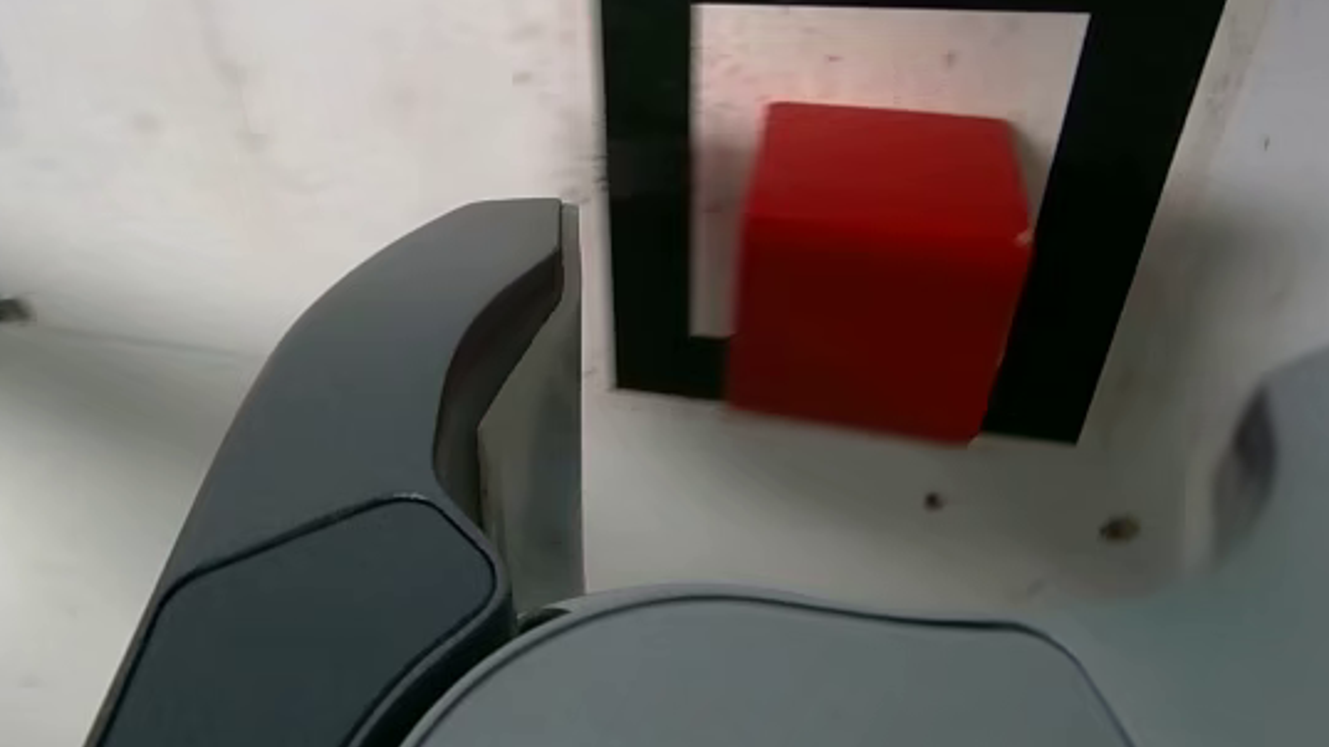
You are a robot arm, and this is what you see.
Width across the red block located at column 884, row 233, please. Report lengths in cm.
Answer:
Around 3.8cm across.
